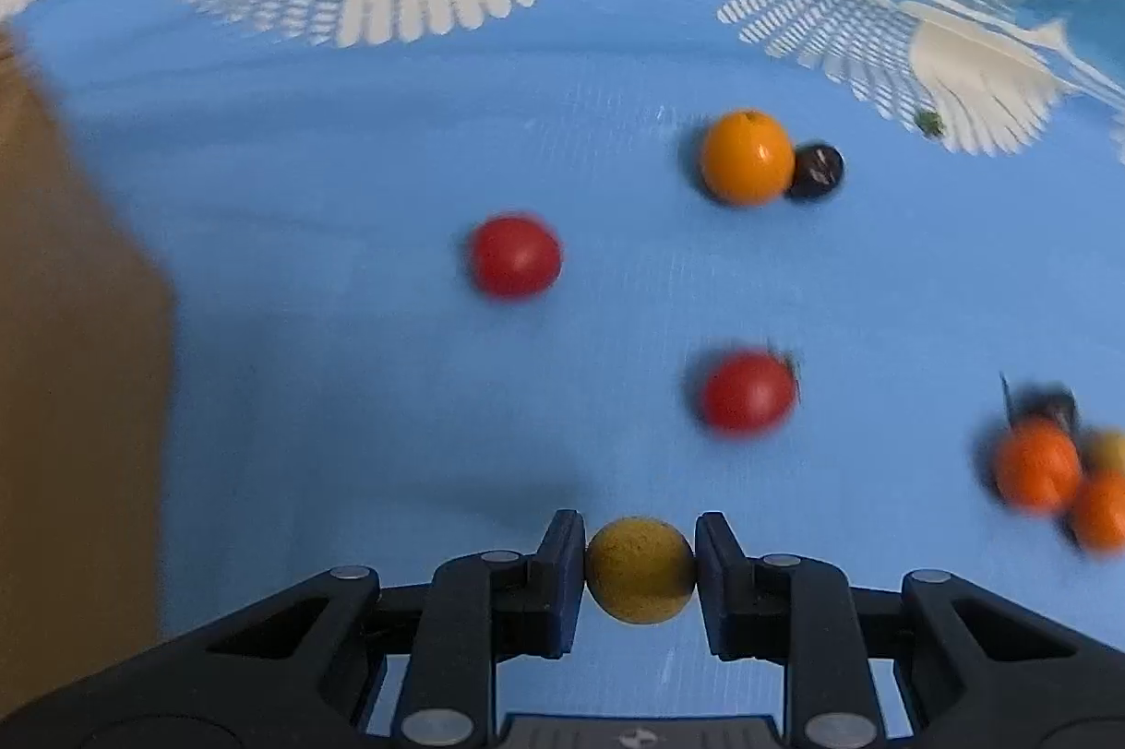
1. Would the orange at pixel x=747, y=160 sit on the left once the photo is rotated through 180 degrees?
Yes
2. From the camera's view, is the claim 'the orange at pixel x=747, y=160 is not right of the red round fruit at pixel x=511, y=251' mistaken?
Yes
